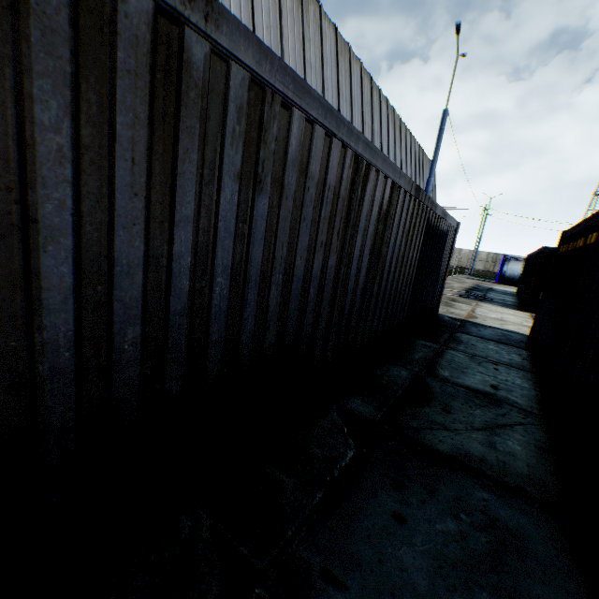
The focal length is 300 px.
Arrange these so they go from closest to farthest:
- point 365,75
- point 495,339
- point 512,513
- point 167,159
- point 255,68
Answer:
point 167,159 → point 255,68 → point 512,513 → point 495,339 → point 365,75

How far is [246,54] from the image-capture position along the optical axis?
171 centimetres

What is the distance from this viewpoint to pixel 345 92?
14.7 m

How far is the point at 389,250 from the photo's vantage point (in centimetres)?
457

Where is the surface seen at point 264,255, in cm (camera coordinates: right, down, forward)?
(-27, -34, 229)

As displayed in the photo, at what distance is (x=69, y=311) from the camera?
1307 millimetres

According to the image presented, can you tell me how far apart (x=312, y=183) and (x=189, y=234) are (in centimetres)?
127

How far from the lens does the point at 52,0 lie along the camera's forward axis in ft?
3.43

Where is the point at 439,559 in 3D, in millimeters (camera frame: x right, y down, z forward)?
(921, 1710, 1972)

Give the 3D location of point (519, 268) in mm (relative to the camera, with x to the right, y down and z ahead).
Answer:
(21733, -3092, 29531)

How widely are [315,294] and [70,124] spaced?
223 centimetres

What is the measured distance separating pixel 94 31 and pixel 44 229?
80cm

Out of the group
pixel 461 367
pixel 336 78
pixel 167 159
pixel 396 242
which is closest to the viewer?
pixel 167 159

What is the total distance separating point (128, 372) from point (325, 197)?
2.10 m

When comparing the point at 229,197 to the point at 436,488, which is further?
the point at 436,488

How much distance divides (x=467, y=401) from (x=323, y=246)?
3171mm

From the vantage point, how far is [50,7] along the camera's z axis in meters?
1.04

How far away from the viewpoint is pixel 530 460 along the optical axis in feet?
10.3

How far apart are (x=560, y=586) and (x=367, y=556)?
1.24m

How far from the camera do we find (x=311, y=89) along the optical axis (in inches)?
87.8

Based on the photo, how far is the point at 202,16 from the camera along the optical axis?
1462mm

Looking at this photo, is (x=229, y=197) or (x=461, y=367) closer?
(x=229, y=197)

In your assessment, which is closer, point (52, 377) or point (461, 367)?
point (52, 377)
